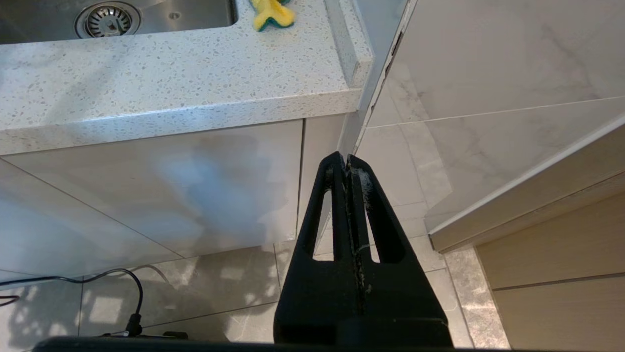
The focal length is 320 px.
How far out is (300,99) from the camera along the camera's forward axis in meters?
0.292

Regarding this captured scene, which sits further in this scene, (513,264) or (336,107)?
(513,264)

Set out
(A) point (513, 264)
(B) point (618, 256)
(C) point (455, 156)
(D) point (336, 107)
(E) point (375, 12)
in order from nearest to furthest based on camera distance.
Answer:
(E) point (375, 12), (D) point (336, 107), (C) point (455, 156), (B) point (618, 256), (A) point (513, 264)

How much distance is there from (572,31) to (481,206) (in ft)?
1.588

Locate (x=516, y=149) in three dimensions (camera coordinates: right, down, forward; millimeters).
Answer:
(284, -38, 451)

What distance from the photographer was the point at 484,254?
2.864 ft

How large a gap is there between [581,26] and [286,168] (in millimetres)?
351

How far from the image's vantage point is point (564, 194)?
514 millimetres

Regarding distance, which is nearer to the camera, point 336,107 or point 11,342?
point 336,107

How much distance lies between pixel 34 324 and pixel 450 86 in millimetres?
1278

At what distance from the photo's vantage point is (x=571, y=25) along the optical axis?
0.803ft

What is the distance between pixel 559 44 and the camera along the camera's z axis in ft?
0.866

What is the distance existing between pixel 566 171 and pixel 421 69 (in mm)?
386

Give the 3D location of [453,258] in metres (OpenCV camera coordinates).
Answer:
(0.398, 0.235, 0.915)

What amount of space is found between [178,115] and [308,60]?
12.7 cm

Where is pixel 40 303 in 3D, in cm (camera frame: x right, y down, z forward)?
(-82.8, 38.9, 98.7)

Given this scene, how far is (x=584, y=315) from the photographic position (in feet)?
2.156

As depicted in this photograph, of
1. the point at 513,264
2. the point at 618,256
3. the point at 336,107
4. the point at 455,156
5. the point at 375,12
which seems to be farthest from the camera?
the point at 513,264

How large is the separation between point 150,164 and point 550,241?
0.771 m

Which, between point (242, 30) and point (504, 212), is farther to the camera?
point (504, 212)

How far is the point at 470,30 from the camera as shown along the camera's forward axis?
233 mm

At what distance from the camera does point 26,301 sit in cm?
98.8

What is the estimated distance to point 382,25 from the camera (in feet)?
0.762
